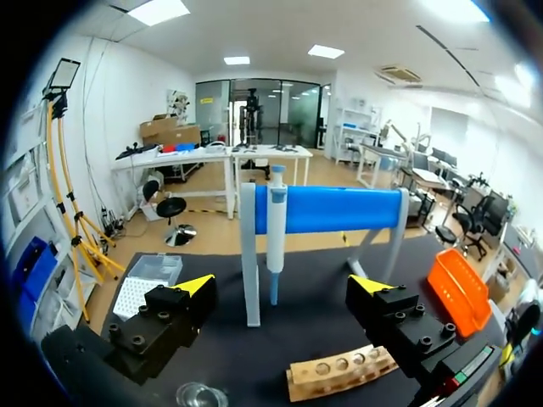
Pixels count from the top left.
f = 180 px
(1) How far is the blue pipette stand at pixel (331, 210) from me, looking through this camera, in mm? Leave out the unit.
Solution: 266
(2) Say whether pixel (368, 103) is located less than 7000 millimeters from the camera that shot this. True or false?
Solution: true
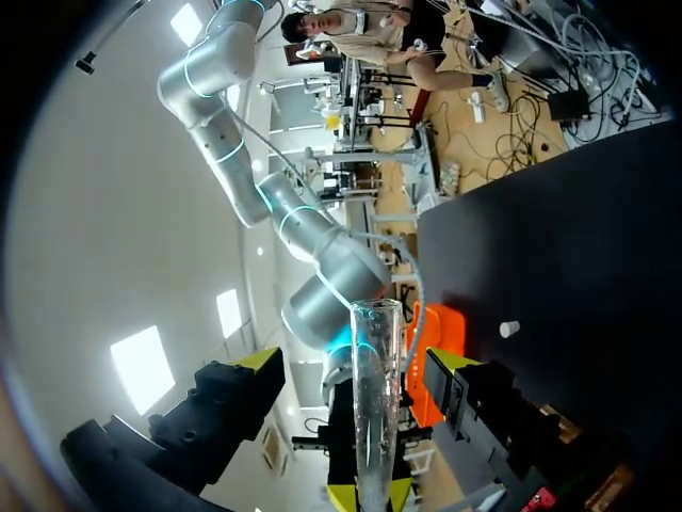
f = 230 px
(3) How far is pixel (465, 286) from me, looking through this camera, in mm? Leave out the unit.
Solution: 412
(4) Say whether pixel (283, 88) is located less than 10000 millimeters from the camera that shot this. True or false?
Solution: true
